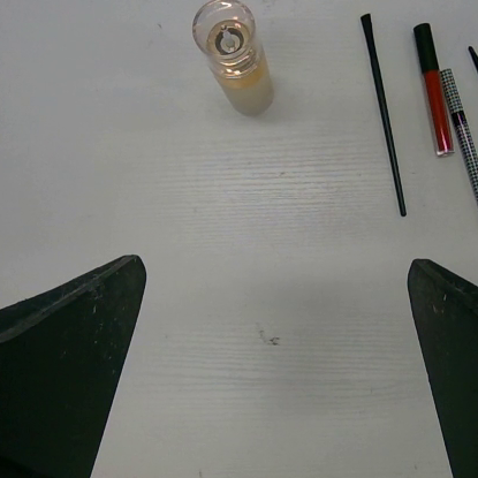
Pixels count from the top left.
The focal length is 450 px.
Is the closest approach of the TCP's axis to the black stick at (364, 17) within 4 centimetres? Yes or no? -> No.
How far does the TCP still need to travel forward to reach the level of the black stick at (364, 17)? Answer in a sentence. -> The remaining forward travel before the fingers are even with the black stick at (364, 17) is 26.6 centimetres.
